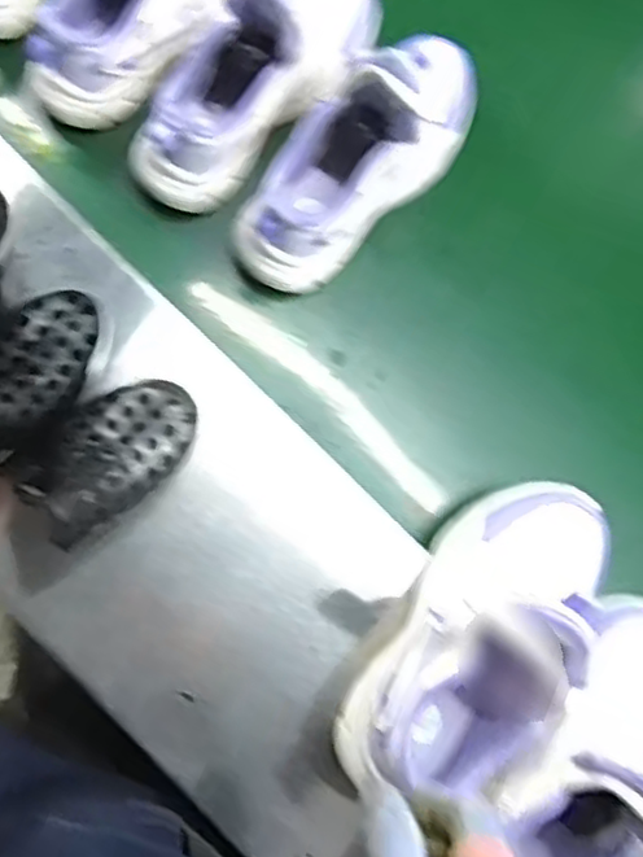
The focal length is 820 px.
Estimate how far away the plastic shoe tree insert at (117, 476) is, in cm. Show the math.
Edge pixels: (37, 510), (183, 388)
Real span across the view ≈ 12.0 cm
Apparent span = √((183 - 37)² + (510 - 388)²) = 190 px
Distance = focal length · real span / apparent span = 820 · 12.0 / 190 = 51.8 cm
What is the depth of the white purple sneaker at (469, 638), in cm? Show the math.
Edge pixels: (561, 483), (406, 793)
Real span across the view ≈ 22.2 cm
Apparent span = √((561 - 406)² + (793 - 483)²) = 347 px
Distance = focal length · real span / apparent span = 820 · 22.2 / 347 = 52.5 cm
